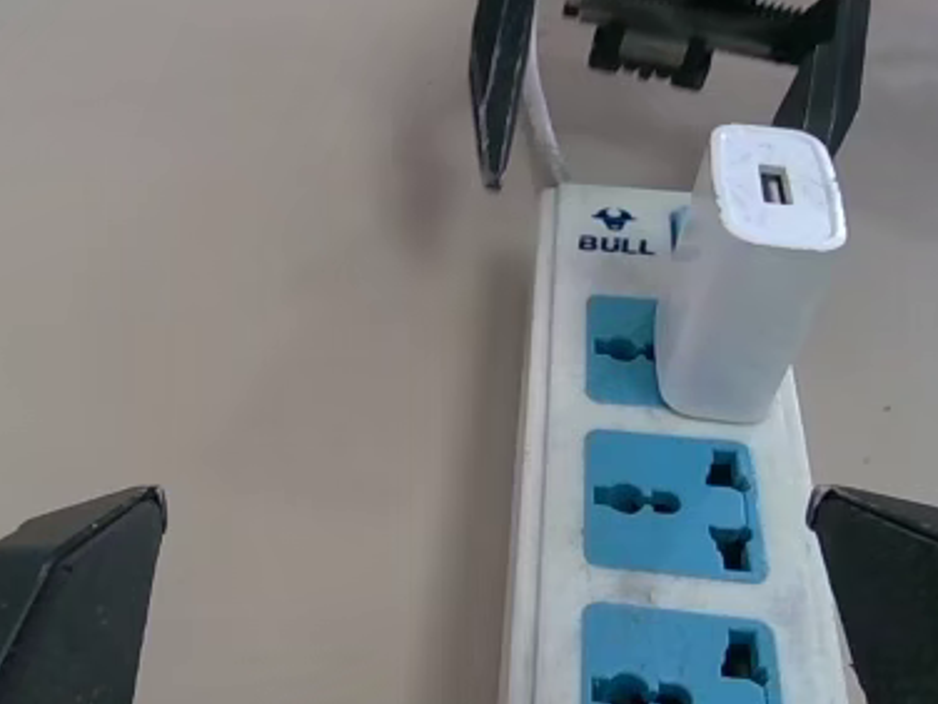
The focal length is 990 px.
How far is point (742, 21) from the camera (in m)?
0.26
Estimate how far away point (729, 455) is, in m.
0.19
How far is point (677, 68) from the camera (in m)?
0.27
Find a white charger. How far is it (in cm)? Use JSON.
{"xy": [759, 243], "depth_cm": 16.6}
